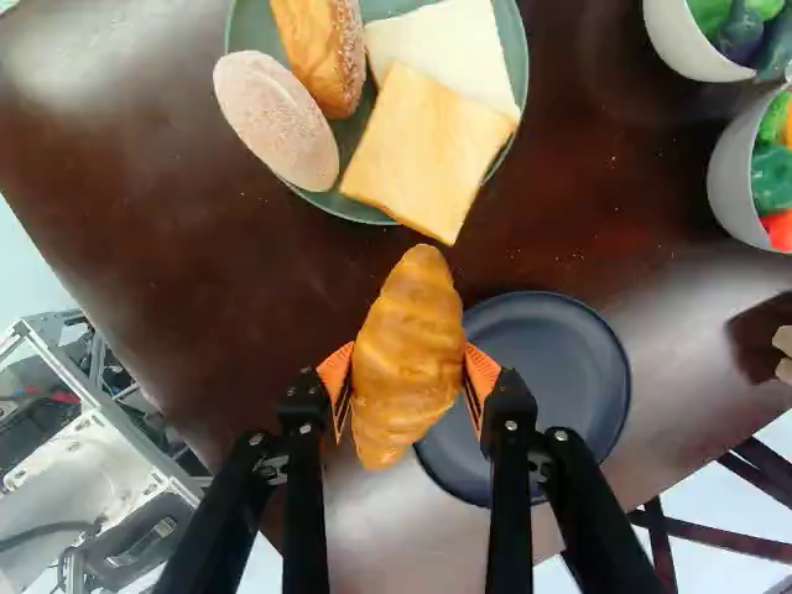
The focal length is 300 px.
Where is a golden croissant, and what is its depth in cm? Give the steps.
Position in the image: (415, 348)
Edge pixels: (352, 354), (461, 360)
Size in the image = √((461 - 352)² + (360 - 354)²) = 109 px
True size ≈ 6.2 cm
Depth = focal length × true size / size in the image = 300 × 6.2 / 109 = 17.1 cm
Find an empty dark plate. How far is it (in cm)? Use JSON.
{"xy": [563, 371], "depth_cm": 33.4}
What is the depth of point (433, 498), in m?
0.35
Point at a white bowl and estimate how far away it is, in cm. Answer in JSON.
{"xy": [730, 186], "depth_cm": 27.1}
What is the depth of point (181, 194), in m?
0.27
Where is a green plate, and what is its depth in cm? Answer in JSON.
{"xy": [359, 209], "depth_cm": 27.3}
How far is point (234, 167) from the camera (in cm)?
27.0
